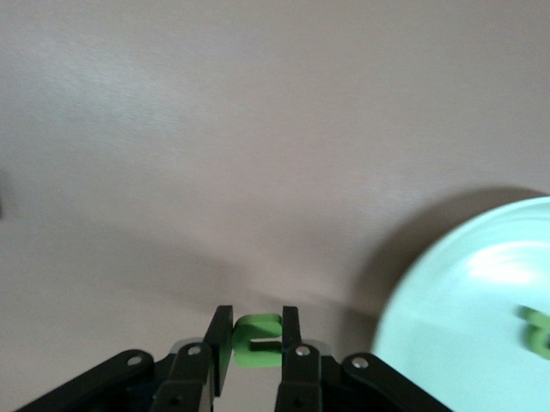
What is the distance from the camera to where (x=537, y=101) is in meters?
0.193

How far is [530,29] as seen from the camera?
0.618 ft

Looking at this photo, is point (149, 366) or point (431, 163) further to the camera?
point (431, 163)

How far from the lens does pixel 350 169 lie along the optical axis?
19.4 centimetres

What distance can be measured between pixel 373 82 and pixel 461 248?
0.347 feet

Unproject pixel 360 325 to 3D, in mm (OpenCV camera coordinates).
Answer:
(51, 72, 205)

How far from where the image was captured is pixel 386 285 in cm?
20.2

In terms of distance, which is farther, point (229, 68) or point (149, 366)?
point (229, 68)

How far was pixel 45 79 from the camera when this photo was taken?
0.603 feet

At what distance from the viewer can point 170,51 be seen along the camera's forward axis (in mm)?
184

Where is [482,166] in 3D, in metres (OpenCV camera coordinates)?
(0.121, -0.026, 0.196)

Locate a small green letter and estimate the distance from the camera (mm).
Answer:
[255, 340], 156 mm

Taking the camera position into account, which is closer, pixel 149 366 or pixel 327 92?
pixel 149 366

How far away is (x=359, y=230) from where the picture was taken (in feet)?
0.650

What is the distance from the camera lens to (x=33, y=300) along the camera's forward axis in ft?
0.647

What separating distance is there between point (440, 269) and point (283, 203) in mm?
97

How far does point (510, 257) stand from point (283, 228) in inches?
5.40
